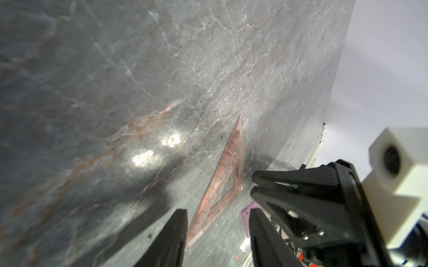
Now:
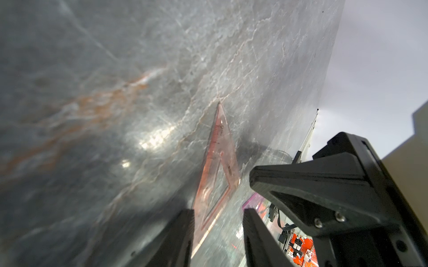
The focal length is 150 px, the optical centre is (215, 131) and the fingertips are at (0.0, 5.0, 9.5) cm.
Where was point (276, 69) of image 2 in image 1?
[274, 92]
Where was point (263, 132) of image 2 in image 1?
[262, 145]
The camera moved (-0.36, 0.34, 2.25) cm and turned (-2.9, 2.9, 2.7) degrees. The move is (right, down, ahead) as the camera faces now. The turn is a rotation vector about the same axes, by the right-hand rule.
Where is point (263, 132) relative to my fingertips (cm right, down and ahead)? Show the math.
In image 1: (262, 145)
Lens distortion: small
Without the rotation = (262, 145) rotated by (2.9, -2.9, -2.7) degrees = (254, 135)
Parallax in x = 254 - 263 = -9 px, too small to triangulate
Depth by eye ~ 16.1 cm
Right of the camera = (x - centre x) * depth / focal length = (263 - 215) * 16.1 / 150 = 5.2 cm
Down from the camera = (y - centre y) * depth / focal length = (132 - 131) * 16.1 / 150 = 0.1 cm
From the fingertips = (right, down, depth) - fingertips = (5.2, 0.1, 16.1) - (0.0, 5.0, 9.5) = (5.2, -4.9, 6.6) cm
Between the fingers? no
